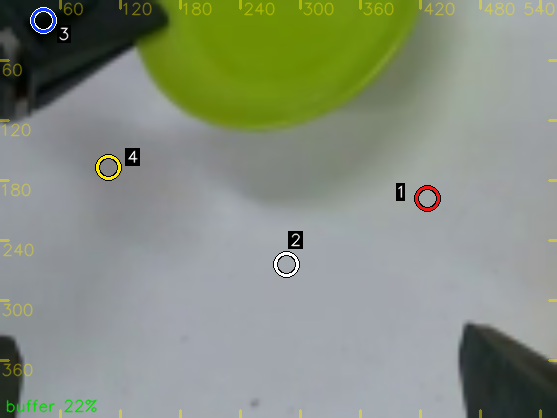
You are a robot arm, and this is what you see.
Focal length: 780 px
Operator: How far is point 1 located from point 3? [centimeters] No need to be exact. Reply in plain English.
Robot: 20 cm or so.
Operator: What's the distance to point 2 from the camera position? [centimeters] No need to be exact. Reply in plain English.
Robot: Around 43 cm.
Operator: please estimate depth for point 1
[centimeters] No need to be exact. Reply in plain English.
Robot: It's roughly 38 cm from the lens.
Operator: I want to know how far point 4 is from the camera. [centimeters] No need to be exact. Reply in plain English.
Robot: About 56 cm.
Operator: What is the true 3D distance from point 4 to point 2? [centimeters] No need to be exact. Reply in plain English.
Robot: That's roughly 19 cm.
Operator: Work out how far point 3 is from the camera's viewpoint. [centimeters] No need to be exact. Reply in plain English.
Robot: Point 3 sits about 37 cm away.
